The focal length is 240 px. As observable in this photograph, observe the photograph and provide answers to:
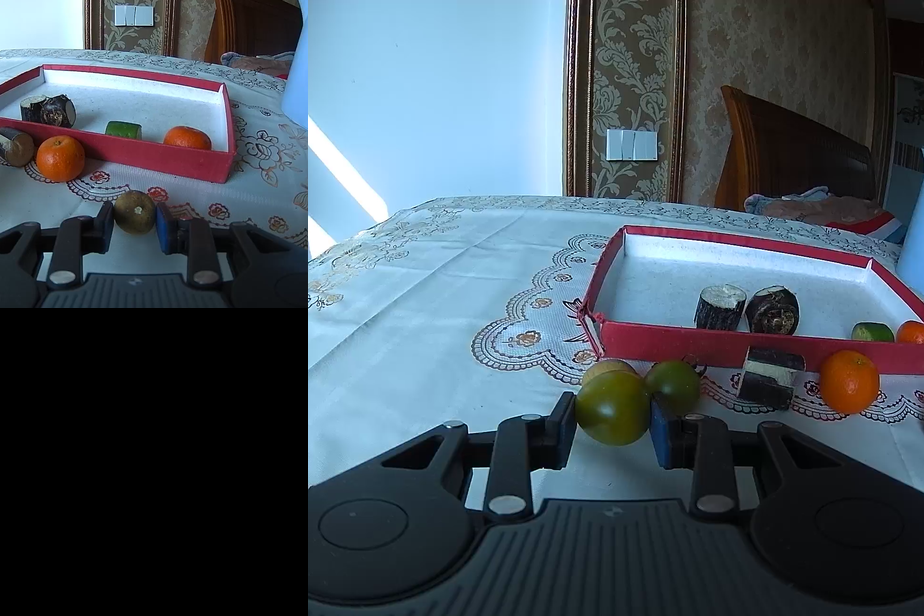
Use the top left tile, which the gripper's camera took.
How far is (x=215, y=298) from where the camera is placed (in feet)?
0.164

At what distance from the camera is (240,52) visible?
45.48 inches

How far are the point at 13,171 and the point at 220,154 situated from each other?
7.45 inches

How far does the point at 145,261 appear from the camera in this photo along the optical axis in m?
0.148

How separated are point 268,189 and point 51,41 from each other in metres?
0.975

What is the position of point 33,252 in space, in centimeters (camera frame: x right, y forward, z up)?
(-4.1, 7.2, -3.4)

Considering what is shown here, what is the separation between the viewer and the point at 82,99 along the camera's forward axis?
1.136ft

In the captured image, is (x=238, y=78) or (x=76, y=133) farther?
(x=238, y=78)

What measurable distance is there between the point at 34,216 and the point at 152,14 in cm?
101.5

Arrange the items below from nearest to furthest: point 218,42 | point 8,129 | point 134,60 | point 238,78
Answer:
point 8,129 → point 238,78 → point 134,60 → point 218,42

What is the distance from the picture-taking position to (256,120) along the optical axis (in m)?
0.333

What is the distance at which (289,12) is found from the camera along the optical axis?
50.30 inches

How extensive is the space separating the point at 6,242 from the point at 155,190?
14.4 centimetres

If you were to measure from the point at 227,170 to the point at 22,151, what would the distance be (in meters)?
0.185

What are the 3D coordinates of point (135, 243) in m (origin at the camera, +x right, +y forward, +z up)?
(-0.012, 0.158, -0.061)

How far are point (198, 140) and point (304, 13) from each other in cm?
31.1

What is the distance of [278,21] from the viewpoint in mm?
1236

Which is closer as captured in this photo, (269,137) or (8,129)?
(8,129)

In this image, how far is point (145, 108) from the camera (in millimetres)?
326

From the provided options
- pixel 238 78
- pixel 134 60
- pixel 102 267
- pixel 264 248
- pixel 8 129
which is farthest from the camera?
pixel 134 60

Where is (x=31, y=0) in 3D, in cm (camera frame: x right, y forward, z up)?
(-47.4, 73.9, 61.0)

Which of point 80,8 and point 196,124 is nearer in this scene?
point 196,124

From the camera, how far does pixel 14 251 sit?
0.203ft
